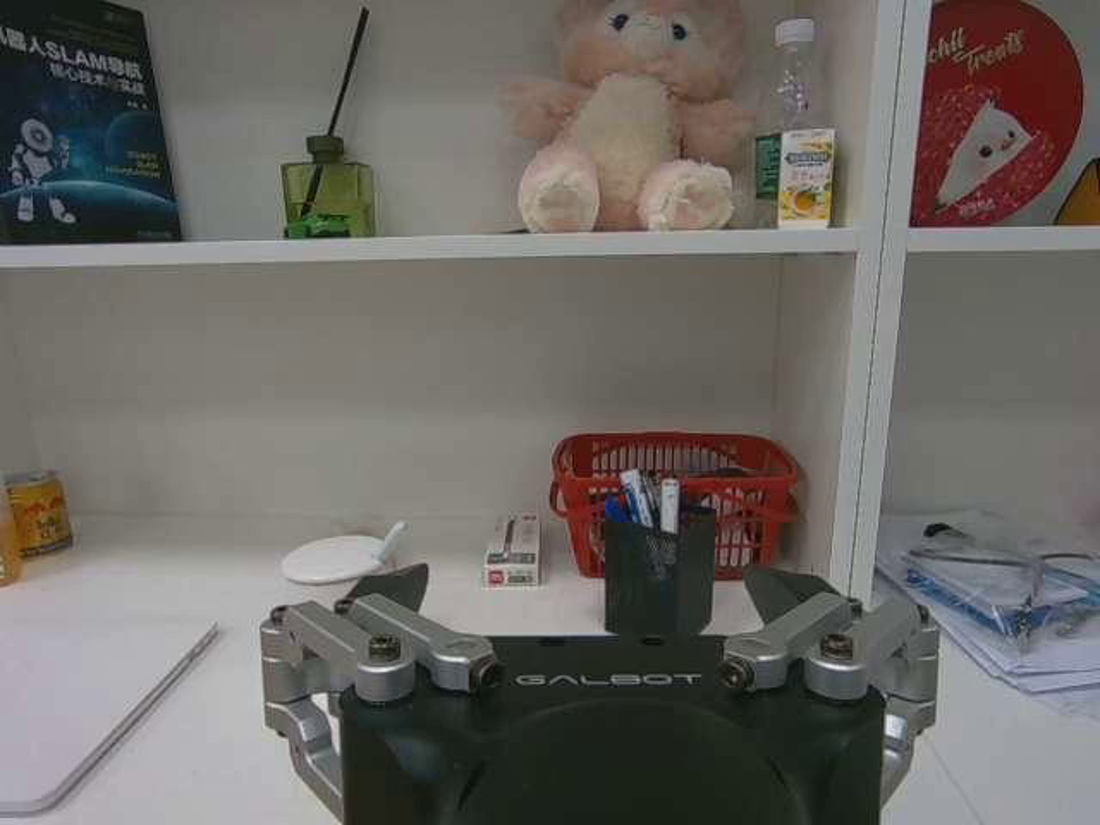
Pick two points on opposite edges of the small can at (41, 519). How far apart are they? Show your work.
True span ≈ 9.8 cm
Opposite edges: (30, 472), (50, 553)
Span in the image = √((50 − 30)² + (553 − 472)²) = 83 px
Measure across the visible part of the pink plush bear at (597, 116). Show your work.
True span ≈ 22.9 cm
Opposite edges: (513, 116), (750, 116)
Span in the image = 750 − 513 = 237 px
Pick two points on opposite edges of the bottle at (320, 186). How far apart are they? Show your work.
True span ≈ 10.0 cm
Opposite edges: (284, 188), (374, 185)
Span in the image = √((374 − 284)² + (188 − 185)²) = 90 px
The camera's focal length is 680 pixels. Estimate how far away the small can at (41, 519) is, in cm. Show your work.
Distance = focal length × true span / span in the image = 680 × 9.8 / 83 = 80.3 cm
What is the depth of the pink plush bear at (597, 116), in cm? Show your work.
Distance = focal length × true span / span in the image = 680 × 22.9 / 237 = 65.7 cm
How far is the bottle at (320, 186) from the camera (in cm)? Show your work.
Distance = focal length × true span / span in the image = 680 × 10.0 / 90 = 75.6 cm
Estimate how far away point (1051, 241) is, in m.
0.525
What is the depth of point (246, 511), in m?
0.898
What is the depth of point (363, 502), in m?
0.881
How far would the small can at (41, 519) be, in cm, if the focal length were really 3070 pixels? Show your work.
Distance = focal length × true span / span in the image = 3070 × 9.8 / 83 = 362.5 cm
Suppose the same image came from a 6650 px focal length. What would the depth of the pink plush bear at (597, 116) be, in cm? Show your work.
Distance = focal length × true span / span in the image = 6650 × 22.9 / 237 = 642.6 cm
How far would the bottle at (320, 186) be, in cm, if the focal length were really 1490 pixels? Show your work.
Distance = focal length × true span / span in the image = 1490 × 10.0 / 90 = 165.6 cm
